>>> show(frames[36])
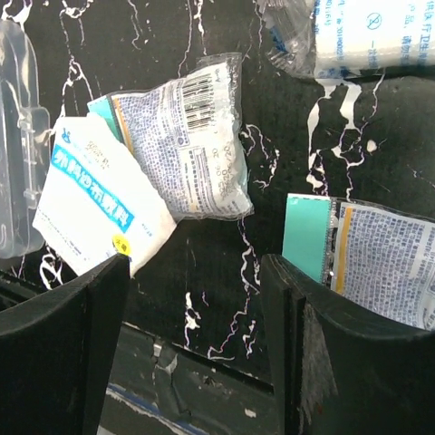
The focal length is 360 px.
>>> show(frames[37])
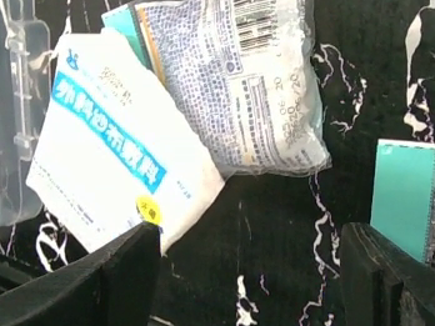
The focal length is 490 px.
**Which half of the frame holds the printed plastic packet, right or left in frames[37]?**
left

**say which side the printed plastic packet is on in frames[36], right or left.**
left

